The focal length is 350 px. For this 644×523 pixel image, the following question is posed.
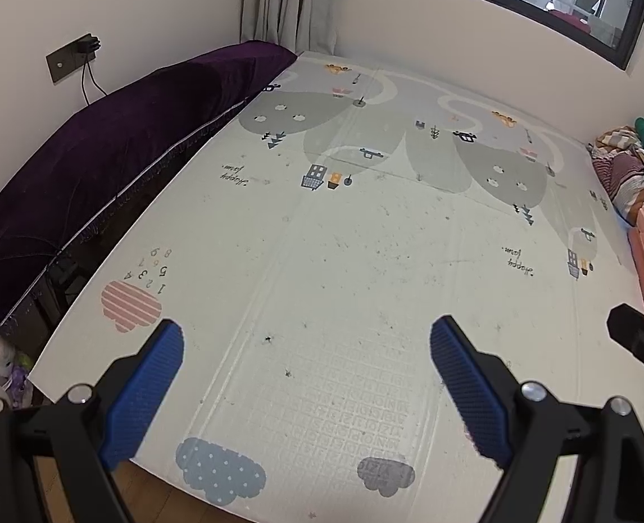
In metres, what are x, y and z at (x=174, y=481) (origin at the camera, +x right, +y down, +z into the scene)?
(-0.239, 0.378, 0.455)

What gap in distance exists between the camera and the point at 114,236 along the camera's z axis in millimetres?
786

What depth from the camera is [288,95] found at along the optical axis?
1175 mm

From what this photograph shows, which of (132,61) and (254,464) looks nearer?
(254,464)

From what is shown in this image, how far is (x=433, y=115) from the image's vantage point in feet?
3.92

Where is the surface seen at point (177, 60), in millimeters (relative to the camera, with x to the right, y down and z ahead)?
(-554, -765, 1079)

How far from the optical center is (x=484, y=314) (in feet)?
2.34

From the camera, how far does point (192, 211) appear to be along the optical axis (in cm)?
79.7

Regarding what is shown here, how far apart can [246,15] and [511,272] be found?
1.54 m

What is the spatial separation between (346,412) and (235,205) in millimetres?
542

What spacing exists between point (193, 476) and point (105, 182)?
0.68m

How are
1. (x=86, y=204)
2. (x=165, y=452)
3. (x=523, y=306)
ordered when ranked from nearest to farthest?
1. (x=165, y=452)
2. (x=86, y=204)
3. (x=523, y=306)

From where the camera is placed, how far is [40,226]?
0.58m

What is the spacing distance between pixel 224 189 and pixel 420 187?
0.53 metres

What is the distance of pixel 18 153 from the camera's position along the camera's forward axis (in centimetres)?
61.5

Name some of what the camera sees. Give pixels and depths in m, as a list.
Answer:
- pale play mat (361, 259): 0.765 m
- long purple cushion (108, 158): 0.707 m
- socket (71, 57): 0.646 m

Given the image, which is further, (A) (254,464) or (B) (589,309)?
(B) (589,309)

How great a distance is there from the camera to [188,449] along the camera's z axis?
493mm
